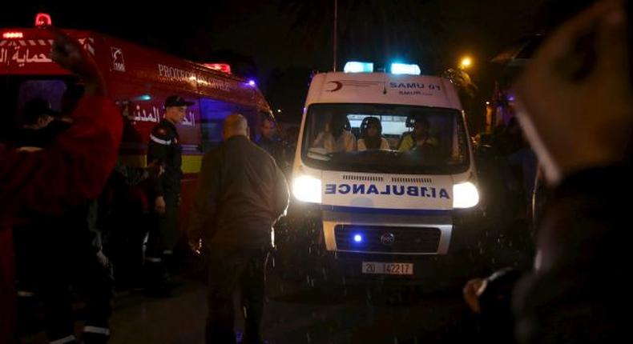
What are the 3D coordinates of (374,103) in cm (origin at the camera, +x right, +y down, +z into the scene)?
(67, -78, 742)

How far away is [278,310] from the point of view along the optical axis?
650 centimetres

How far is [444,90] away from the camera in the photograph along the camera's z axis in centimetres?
768

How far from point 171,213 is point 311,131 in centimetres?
183

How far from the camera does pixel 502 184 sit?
1005cm

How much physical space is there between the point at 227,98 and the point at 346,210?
13.7 ft

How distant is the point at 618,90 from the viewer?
2.80 ft

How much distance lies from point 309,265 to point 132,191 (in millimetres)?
1996

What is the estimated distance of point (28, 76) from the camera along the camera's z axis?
6.52 metres

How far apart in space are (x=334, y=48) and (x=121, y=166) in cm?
1044

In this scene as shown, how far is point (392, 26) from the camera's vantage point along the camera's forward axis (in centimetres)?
1587

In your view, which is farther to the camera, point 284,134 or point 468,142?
point 284,134

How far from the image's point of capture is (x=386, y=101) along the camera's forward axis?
24.5 ft

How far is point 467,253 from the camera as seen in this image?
6574 mm

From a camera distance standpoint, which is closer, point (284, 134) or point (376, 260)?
point (376, 260)

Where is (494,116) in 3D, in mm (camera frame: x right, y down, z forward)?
(4544, -1419, 16500)

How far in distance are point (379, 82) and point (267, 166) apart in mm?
3214

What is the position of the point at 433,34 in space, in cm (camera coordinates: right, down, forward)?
(286, -335, 1579)

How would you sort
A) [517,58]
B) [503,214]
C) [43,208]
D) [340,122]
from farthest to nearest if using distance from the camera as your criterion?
1. [503,214]
2. [340,122]
3. [517,58]
4. [43,208]

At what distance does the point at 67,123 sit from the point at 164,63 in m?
3.64

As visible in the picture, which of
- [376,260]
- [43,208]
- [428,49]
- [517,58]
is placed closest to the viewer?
[43,208]

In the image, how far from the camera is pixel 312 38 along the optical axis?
1695cm

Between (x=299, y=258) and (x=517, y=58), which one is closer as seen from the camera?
(x=517, y=58)
